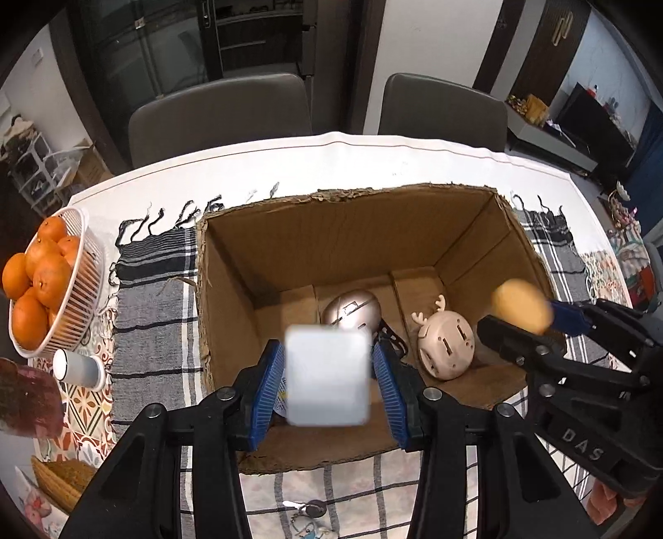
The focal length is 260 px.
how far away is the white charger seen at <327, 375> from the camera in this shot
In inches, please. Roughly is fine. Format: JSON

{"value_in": 4}

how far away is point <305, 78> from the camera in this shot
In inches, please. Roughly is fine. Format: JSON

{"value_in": 44}

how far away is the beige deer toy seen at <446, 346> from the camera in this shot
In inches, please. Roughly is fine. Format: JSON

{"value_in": 9}

